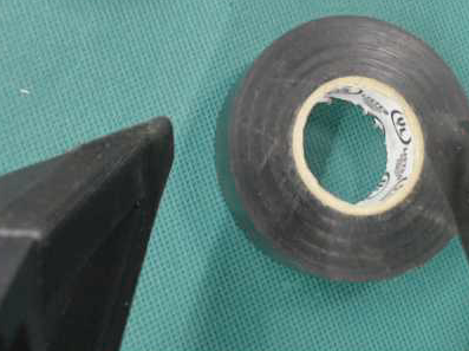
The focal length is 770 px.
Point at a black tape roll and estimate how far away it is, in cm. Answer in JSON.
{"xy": [363, 62], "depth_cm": 20.5}
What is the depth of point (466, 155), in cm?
13.3
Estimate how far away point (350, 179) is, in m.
0.217
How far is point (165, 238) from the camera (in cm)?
20.3
